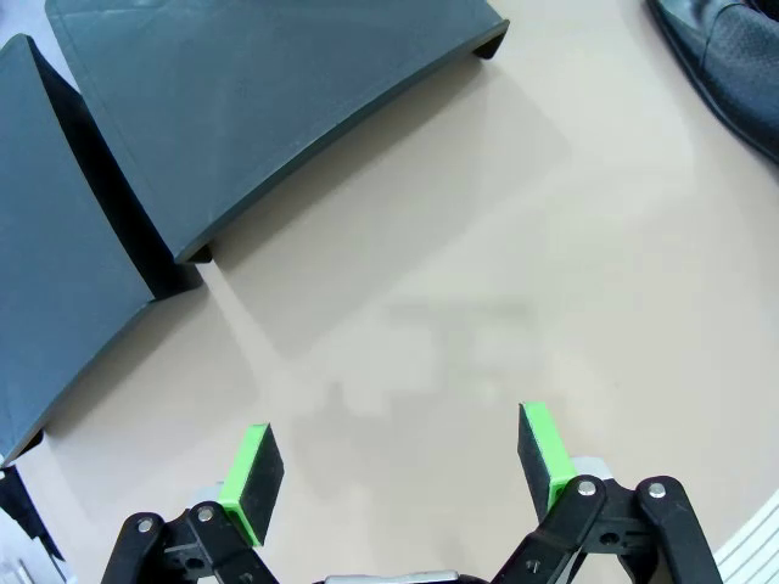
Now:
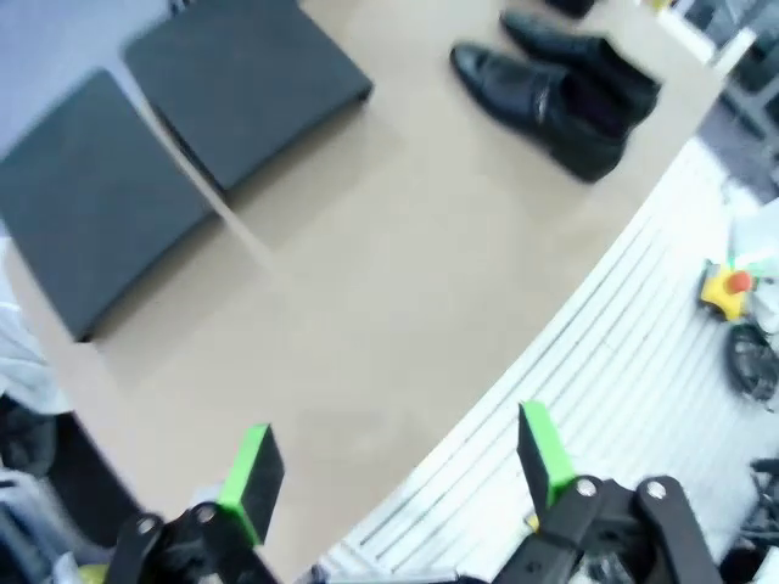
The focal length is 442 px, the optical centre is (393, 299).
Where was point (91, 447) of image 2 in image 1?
hidden
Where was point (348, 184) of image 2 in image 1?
[442, 230]
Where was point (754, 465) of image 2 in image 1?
out of view
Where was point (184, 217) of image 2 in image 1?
[105, 307]
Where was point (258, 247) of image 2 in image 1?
[260, 345]
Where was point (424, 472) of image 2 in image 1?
out of view
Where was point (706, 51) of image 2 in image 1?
out of view
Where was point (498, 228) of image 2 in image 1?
[716, 351]
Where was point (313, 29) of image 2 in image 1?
out of view
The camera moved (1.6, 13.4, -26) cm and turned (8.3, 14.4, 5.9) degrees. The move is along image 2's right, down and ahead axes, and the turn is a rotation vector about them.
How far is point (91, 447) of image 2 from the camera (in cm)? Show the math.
Match in image 1: hidden, so can't triangulate
Depth by eye ≈ 87.2 cm
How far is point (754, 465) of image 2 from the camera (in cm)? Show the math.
Match in image 1: out of view, so can't triangulate
Depth by eye ≈ 47.3 cm
